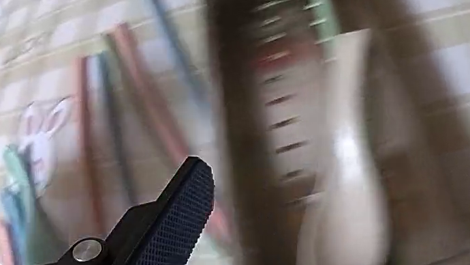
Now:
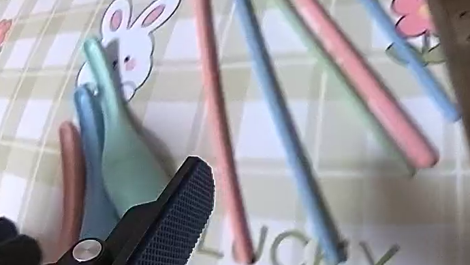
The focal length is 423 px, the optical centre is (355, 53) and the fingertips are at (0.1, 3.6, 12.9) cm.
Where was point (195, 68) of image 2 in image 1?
[80, 169]
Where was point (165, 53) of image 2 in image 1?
[62, 155]
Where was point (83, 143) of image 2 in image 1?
[12, 235]
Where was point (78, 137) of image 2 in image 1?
[9, 230]
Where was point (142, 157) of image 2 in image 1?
[49, 246]
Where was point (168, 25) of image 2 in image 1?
[63, 129]
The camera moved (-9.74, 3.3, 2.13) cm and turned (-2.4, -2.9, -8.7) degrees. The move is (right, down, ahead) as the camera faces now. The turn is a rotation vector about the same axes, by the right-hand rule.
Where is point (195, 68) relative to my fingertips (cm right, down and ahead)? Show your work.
Match in image 1: (80, 169)
Lens distortion: too large to triangulate
Depth ≈ 23.7 cm
Right of the camera ≈ -9.5 cm
Down from the camera ≈ 0.9 cm
Offset = (right, down, depth) − fingertips = (-9.5, 0.9, 23.7) − (0.1, 3.6, 12.9) = (-9.6, -2.7, 10.8) cm
Would the fingertips close on that exact spot? no
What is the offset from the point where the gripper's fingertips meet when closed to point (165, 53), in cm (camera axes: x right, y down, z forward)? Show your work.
Match in image 1: (62, 155)
Lens distortion: too large to triangulate
Depth ≈ 24.8 cm
Right of the camera ≈ -12.0 cm
Down from the camera ≈ 0.0 cm
Offset = (right, down, depth) − fingertips = (-12.0, 0.0, 24.8) − (0.1, 3.6, 12.9) = (-12.1, -3.6, 11.9) cm
Would the fingertips close on that exact spot? no
